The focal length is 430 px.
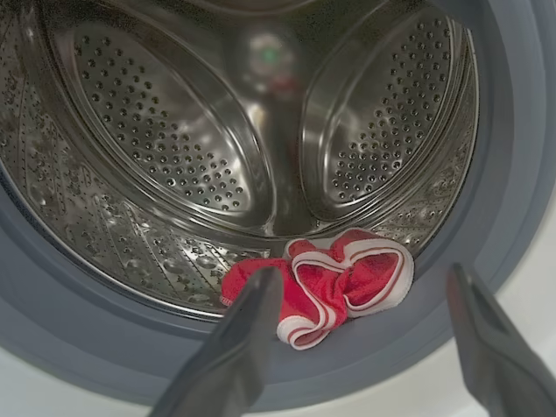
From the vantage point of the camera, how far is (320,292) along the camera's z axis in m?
0.327

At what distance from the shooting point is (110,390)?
281 mm

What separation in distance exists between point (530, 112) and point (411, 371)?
0.185m

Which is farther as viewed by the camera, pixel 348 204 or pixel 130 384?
pixel 348 204

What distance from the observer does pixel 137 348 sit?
299mm

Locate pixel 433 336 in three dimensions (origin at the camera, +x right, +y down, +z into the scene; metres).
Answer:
(0.100, 0.083, 0.257)

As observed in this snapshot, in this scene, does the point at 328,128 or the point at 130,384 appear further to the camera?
the point at 328,128

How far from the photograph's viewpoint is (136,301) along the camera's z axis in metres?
0.345

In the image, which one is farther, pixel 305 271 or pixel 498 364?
pixel 305 271

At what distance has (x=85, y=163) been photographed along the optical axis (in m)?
0.583

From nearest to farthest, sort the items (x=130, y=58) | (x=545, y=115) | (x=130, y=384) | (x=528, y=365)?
(x=528, y=365)
(x=545, y=115)
(x=130, y=384)
(x=130, y=58)

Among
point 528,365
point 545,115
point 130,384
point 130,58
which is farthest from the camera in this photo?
point 130,58

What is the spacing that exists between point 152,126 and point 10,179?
305 millimetres

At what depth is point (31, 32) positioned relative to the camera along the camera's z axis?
52.9cm

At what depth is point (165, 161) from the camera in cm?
62.4

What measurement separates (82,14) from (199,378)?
22.40 inches

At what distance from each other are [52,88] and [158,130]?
0.123 metres

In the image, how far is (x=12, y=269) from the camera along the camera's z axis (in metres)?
0.278

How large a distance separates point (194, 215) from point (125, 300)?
0.318 metres

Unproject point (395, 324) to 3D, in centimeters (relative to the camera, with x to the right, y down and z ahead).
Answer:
(8.0, 8.0, 27.6)

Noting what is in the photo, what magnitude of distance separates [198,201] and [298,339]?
0.385 metres

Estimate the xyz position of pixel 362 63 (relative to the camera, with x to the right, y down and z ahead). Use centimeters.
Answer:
(10.7, -17.9, 53.0)

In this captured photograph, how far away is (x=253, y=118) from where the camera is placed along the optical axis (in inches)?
22.90
